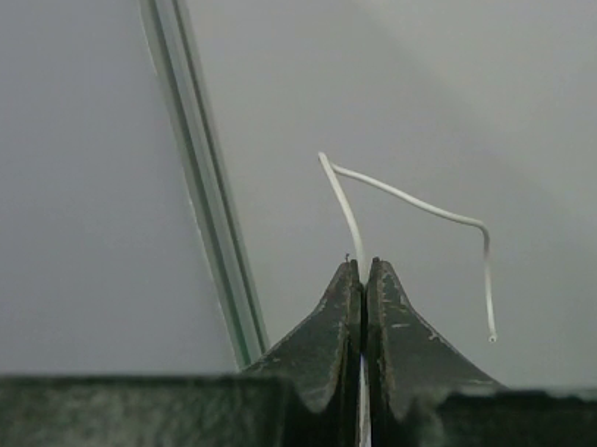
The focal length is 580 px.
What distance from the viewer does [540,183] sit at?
0.473 metres

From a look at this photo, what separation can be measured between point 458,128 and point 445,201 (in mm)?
71

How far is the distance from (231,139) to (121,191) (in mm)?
121

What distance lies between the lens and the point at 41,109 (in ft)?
1.484

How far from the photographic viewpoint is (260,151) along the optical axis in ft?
1.895

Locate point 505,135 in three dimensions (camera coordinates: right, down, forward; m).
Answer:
(0.175, -0.075, 0.468)

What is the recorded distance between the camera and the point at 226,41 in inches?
21.17

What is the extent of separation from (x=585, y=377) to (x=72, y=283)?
18.55 inches

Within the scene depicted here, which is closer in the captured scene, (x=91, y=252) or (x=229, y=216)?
(x=91, y=252)

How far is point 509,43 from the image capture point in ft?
1.428

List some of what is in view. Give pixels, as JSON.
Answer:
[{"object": "white cable", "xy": [412, 200]}]

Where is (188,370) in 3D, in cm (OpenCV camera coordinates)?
(-10.8, 14.7, 60.1)

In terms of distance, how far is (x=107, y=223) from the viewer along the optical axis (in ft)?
1.670

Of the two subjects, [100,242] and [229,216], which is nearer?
[100,242]

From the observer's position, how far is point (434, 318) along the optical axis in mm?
580

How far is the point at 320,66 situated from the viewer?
510 millimetres

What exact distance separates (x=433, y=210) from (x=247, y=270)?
0.237m

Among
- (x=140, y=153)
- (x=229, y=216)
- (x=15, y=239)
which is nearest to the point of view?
(x=15, y=239)
